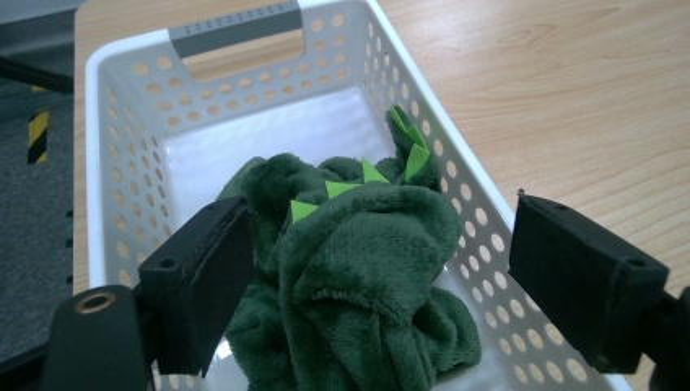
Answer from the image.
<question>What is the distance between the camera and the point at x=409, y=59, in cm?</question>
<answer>19.4 cm</answer>
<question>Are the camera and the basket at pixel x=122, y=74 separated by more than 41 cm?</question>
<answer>no</answer>
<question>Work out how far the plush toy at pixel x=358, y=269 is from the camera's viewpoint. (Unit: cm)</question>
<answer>12.0 cm</answer>
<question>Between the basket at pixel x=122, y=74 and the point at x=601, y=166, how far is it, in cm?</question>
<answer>32.1 cm</answer>
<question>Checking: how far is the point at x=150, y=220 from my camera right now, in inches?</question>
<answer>7.7 in</answer>
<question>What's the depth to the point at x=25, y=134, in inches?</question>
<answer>39.9 in</answer>
